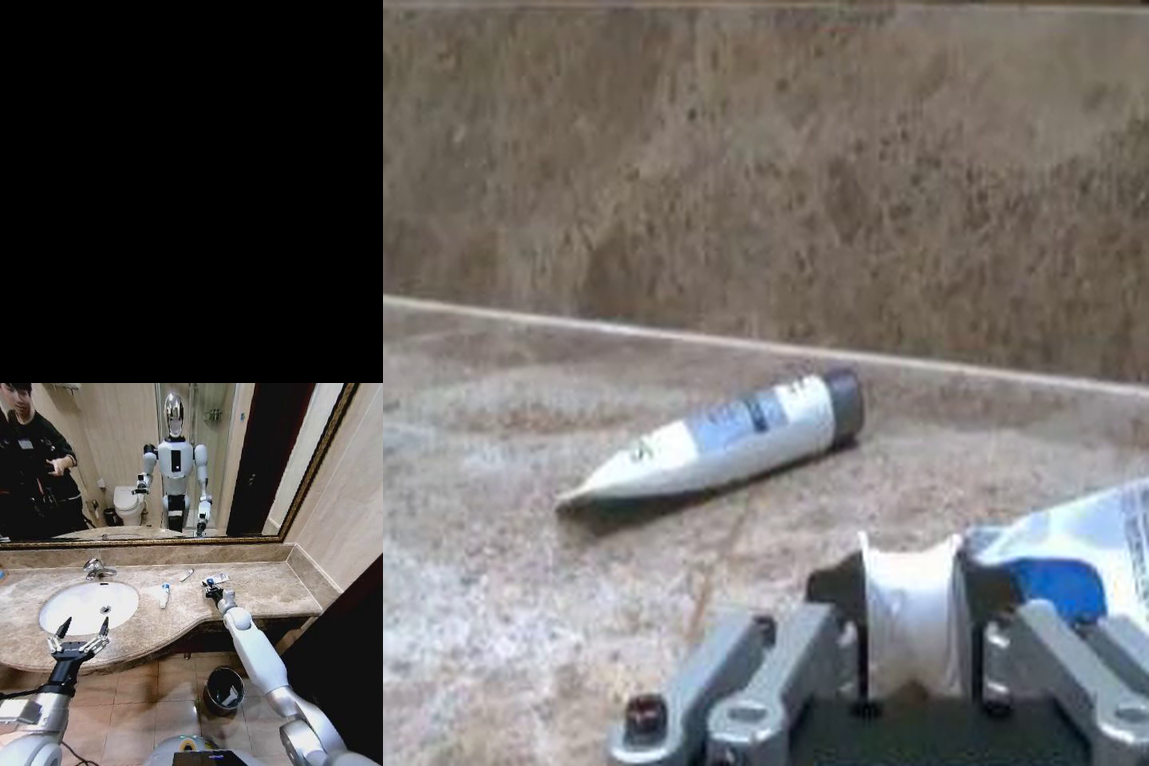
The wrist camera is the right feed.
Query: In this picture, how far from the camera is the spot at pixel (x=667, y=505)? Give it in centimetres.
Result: About 32 cm.
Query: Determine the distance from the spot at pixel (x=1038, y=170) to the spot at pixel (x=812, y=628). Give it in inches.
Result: About 10 in.
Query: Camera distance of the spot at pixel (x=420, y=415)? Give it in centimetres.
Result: About 39 cm.
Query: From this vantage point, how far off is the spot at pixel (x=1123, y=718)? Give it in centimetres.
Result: About 13 cm.
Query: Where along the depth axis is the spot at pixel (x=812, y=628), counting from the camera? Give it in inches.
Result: About 7 in.
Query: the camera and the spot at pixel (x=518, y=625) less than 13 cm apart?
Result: No.
